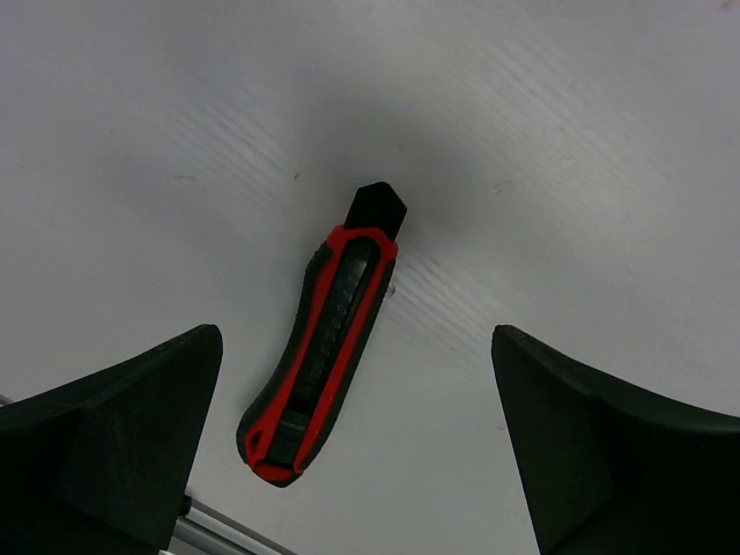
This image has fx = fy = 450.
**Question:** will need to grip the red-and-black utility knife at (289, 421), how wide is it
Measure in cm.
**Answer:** 3.1 cm.

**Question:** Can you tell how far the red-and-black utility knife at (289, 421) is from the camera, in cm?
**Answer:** 20.3 cm.

